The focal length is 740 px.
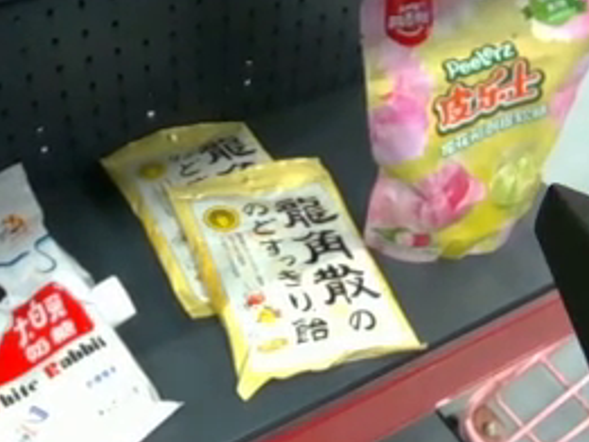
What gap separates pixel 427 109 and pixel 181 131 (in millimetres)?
238

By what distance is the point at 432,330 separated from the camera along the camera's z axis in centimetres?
54.3

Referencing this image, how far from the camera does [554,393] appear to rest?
104.6 cm

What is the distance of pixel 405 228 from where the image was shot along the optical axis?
56.9 cm

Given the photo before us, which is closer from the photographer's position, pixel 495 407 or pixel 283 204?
pixel 283 204

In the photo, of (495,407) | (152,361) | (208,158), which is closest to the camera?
(152,361)

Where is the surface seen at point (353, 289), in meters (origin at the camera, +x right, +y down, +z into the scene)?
(0.040, 0.050, 0.535)

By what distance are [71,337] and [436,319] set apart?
0.856ft

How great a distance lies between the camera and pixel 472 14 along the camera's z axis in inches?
19.95

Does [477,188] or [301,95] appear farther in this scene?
[301,95]

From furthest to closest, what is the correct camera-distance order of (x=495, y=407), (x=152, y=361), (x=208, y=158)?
(x=495, y=407) > (x=208, y=158) > (x=152, y=361)

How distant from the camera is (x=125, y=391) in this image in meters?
0.455

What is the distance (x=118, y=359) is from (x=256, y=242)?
0.140 m

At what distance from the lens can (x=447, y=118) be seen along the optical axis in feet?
1.713

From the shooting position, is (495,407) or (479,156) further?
(495,407)

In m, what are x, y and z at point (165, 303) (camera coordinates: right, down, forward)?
(-0.095, 0.061, 0.533)

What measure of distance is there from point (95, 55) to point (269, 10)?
15.8cm

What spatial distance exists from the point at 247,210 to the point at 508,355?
0.225 meters

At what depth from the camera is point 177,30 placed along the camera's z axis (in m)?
0.596

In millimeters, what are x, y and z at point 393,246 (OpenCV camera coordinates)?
(74, 21, 584)

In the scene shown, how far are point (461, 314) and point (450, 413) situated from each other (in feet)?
1.502

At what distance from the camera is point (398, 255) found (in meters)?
0.588

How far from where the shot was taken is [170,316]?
52.5 cm
